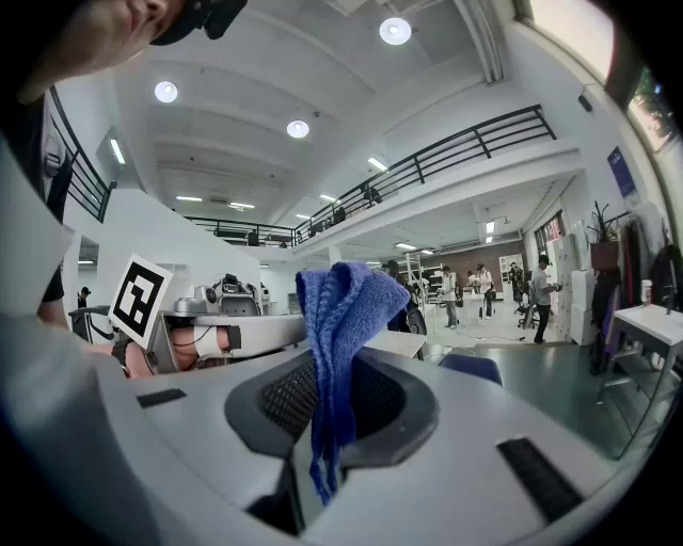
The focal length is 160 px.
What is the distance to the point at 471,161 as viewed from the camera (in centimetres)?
205.8

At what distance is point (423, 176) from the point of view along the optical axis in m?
2.73

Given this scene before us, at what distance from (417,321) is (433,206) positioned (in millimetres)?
1962

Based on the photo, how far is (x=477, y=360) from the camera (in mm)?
635

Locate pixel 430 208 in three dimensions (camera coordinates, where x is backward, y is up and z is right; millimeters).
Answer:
(-2535, 1085, 1590)

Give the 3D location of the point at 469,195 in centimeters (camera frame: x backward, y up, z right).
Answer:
(-202.9, 117.9, 203.9)

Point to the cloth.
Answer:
(342, 321)

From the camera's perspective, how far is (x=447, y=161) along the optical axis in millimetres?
2356

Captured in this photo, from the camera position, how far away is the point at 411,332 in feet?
6.85

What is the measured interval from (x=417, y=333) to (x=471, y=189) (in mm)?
2392

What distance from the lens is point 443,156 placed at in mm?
2406

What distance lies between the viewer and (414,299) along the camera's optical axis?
2226 millimetres

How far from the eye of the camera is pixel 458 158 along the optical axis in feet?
7.23
